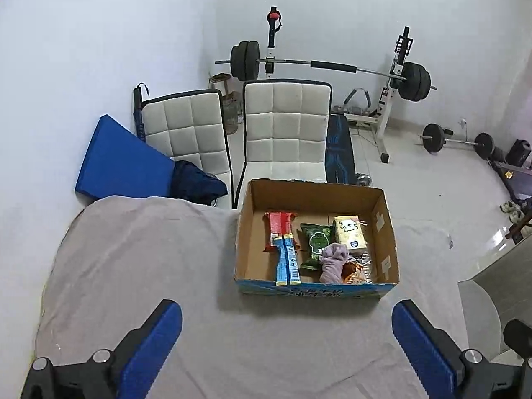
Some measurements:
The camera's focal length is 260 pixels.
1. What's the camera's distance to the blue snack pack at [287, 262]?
509 millimetres
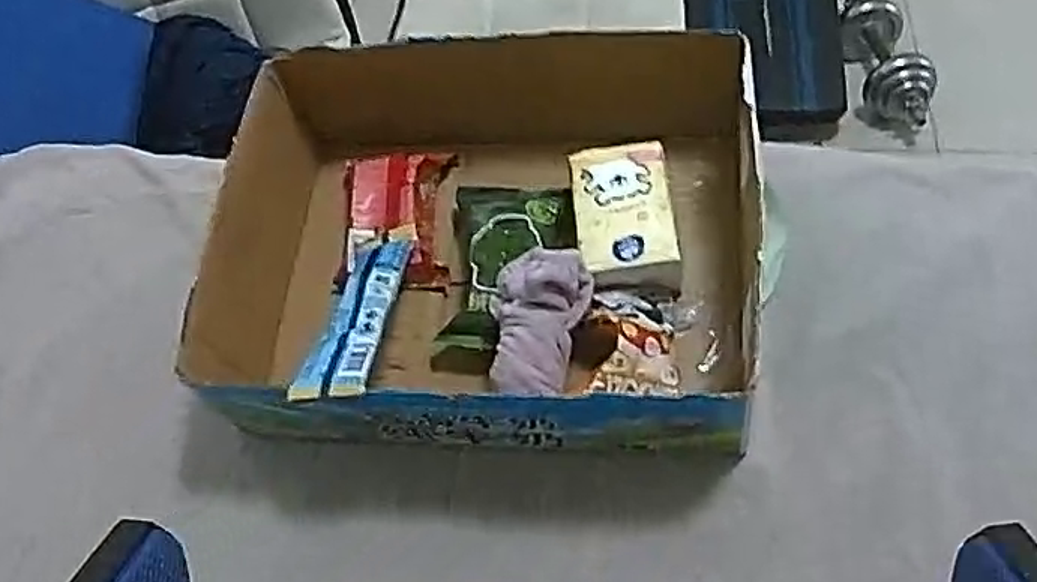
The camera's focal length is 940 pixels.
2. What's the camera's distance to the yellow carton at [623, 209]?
588 millimetres
